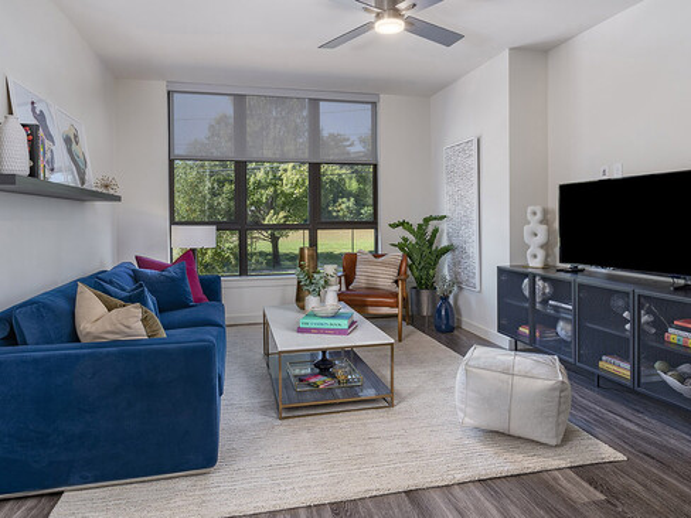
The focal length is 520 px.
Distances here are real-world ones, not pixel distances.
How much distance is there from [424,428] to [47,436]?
1791 mm

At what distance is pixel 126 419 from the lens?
2215 mm

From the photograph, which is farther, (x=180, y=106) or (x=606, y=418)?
(x=180, y=106)

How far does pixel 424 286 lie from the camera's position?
5.67 metres

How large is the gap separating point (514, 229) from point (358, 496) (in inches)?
121

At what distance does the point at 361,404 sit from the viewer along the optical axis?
323 cm

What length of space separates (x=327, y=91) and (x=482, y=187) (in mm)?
2107

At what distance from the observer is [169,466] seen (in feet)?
7.53

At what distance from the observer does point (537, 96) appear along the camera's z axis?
458cm

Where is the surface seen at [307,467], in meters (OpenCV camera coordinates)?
(-0.17, 0.97, 2.41)

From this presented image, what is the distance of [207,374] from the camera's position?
2.29 m

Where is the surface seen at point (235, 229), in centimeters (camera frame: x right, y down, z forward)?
(-123, -33, 587)

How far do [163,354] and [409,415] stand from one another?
1478 mm

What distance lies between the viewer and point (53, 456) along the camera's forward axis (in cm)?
216

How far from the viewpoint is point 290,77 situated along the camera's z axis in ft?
17.5

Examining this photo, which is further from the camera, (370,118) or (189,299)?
(370,118)

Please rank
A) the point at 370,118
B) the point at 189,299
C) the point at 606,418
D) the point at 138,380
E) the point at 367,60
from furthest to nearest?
the point at 370,118, the point at 367,60, the point at 189,299, the point at 606,418, the point at 138,380

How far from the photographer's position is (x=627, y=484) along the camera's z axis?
2.21 m

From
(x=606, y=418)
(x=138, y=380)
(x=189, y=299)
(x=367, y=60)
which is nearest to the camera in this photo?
(x=138, y=380)

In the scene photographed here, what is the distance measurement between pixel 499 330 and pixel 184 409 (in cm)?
300

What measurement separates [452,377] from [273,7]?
2895 millimetres

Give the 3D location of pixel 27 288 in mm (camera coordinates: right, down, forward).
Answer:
(-1794, 164, 2988)
